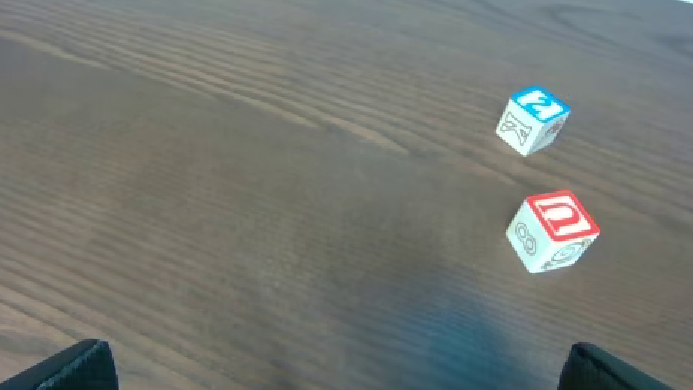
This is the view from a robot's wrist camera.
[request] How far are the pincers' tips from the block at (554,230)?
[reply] 19 cm.
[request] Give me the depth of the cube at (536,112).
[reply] 31 cm.
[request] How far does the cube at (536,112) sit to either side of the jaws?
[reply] Right by 13 cm.
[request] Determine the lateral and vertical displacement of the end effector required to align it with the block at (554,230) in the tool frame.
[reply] Right by 11 cm / down by 5 cm.
